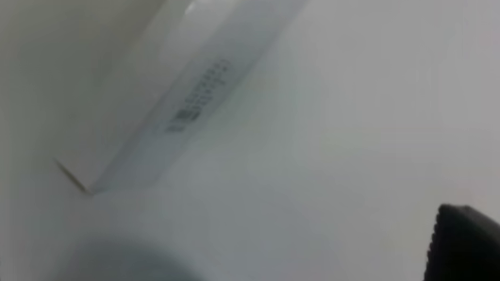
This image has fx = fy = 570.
Question: How far is the white carton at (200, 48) from my fingertips? Roughly is fine. Reply in plain English.
Answer: The straight-line distance between the gripper tips and the white carton is 12 centimetres.

